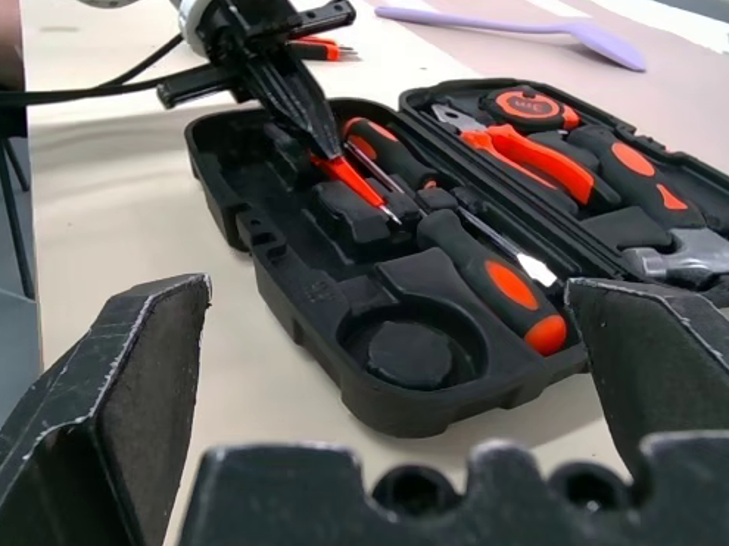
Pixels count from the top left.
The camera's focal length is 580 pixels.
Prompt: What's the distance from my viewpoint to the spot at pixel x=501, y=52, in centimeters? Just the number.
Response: 63.9

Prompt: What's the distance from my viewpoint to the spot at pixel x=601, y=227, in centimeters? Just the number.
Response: 30.9

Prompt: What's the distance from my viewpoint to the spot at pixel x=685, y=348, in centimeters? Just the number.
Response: 7.0

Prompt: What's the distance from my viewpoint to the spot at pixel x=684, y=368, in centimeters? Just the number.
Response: 7.0

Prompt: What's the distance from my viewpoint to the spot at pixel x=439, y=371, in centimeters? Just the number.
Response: 22.2

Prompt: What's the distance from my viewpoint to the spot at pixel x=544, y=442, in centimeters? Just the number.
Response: 22.4

